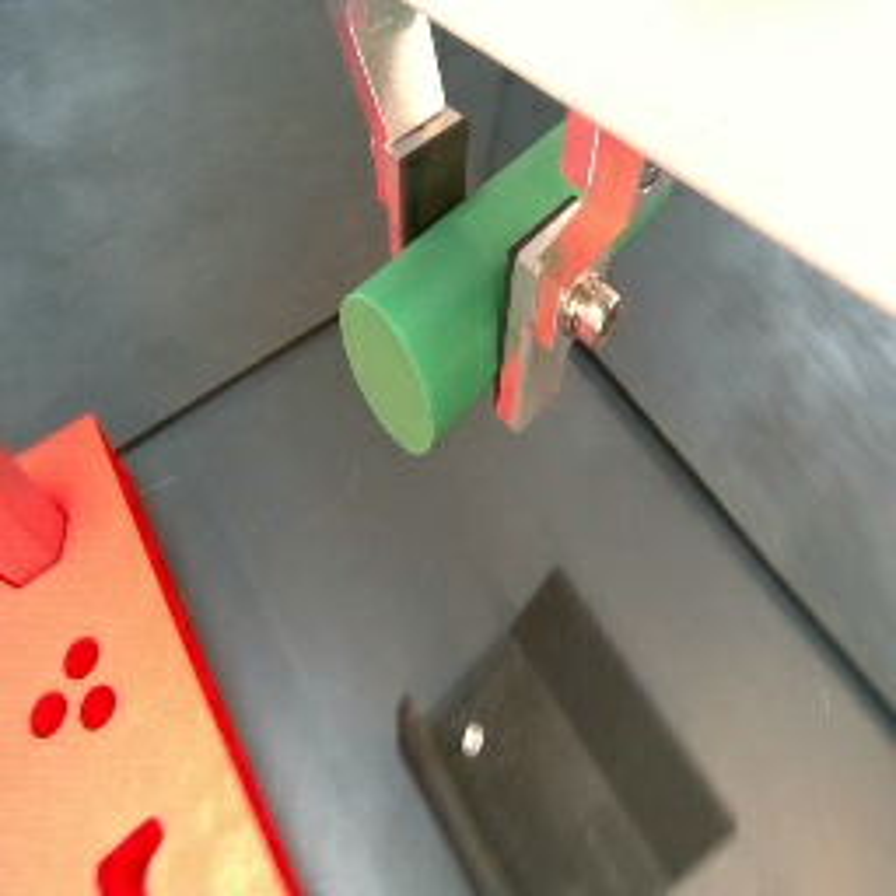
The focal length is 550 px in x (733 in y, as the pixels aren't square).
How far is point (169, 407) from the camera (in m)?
0.347
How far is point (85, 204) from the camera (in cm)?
31.1
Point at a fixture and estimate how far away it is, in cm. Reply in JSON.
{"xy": [579, 754], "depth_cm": 28.2}
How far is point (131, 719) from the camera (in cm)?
23.5
